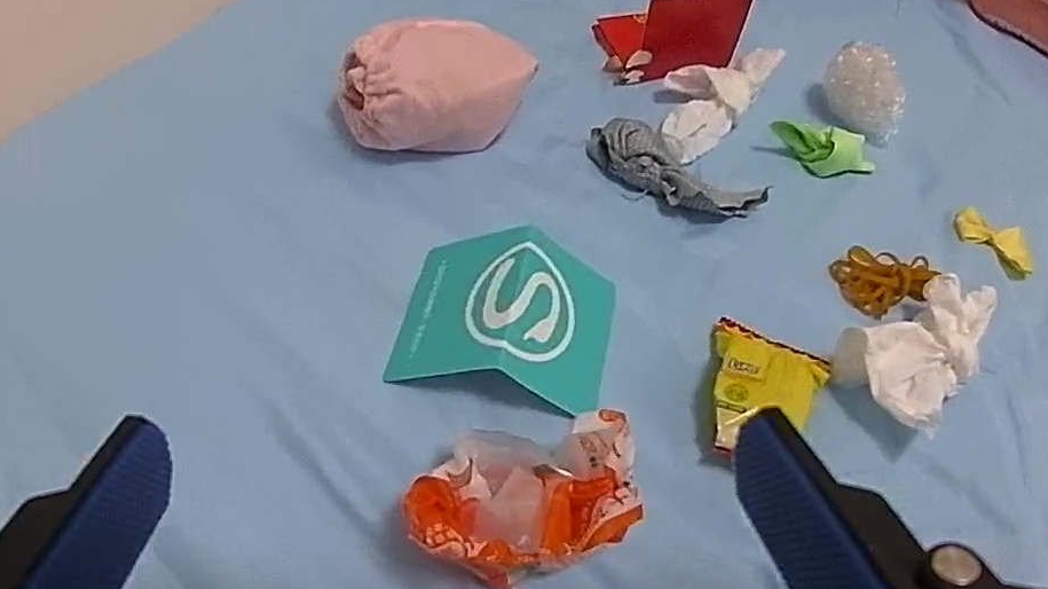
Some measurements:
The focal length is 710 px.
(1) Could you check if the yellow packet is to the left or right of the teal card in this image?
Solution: Right
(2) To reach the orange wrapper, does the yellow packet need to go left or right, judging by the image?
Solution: Left
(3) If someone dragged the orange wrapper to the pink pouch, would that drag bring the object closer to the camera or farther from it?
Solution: Farther
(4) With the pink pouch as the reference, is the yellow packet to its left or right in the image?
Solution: Right
